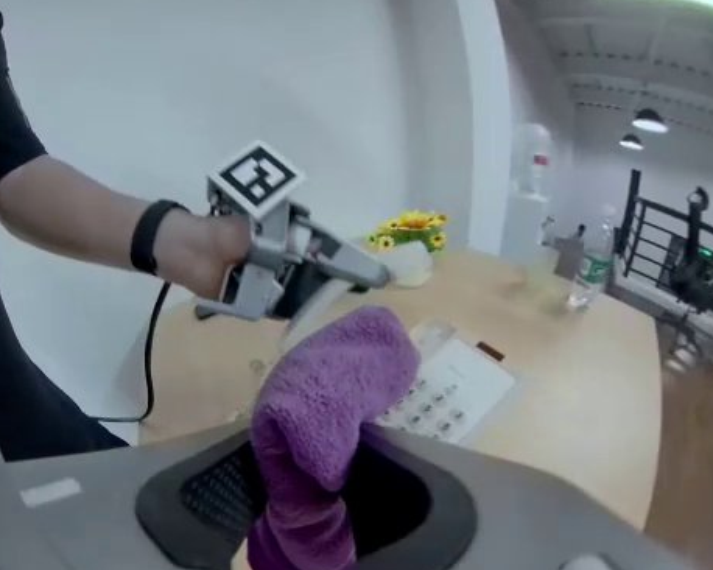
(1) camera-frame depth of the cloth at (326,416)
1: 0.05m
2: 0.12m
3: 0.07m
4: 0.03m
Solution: 3
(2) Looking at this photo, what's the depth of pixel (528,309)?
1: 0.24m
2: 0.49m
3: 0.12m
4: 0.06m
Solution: 2
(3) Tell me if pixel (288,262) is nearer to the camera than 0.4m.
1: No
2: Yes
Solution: 2
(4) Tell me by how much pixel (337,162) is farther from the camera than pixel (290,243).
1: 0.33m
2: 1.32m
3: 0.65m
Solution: 3
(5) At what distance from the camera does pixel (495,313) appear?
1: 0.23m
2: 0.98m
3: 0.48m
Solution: 3
